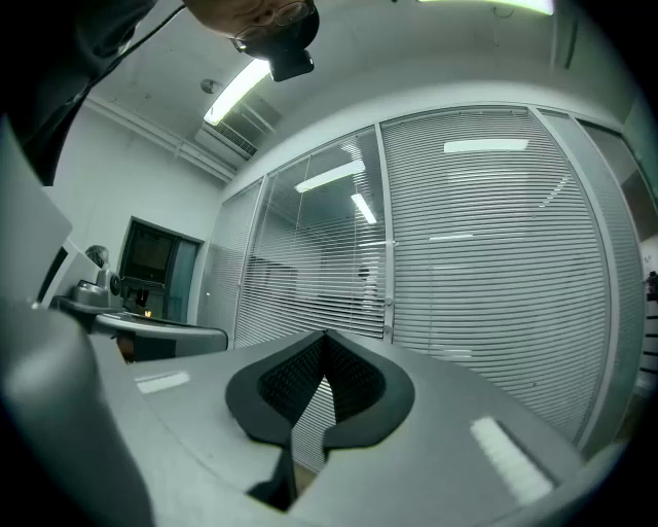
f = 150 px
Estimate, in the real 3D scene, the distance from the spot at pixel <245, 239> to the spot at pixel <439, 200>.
approximately 1292 mm

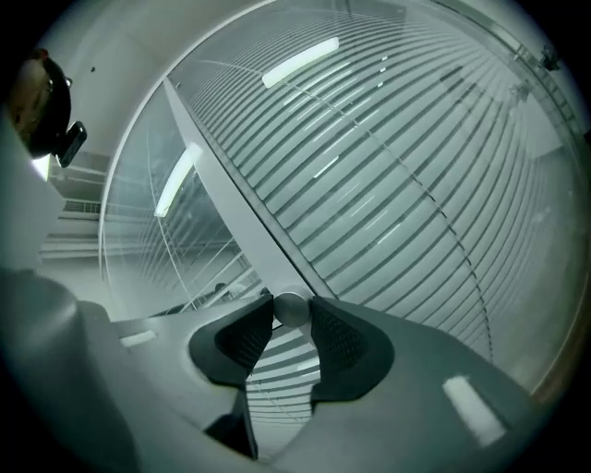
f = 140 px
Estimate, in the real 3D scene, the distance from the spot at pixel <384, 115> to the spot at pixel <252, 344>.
approximately 262 mm

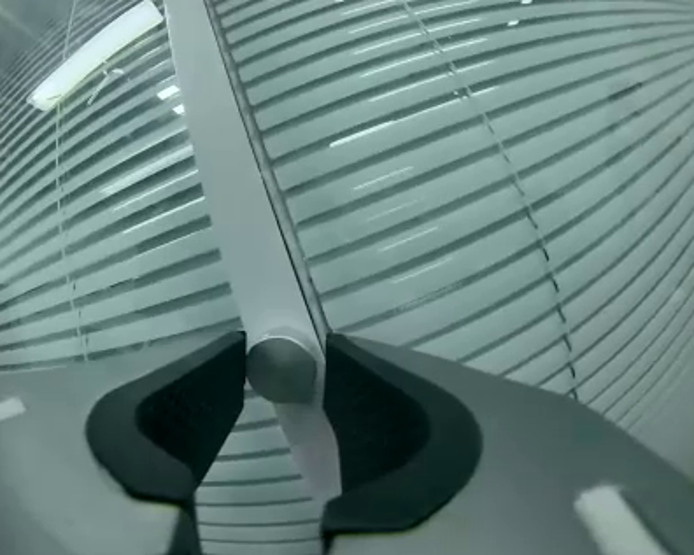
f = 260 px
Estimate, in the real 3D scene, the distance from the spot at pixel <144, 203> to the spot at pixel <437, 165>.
approximately 201 mm

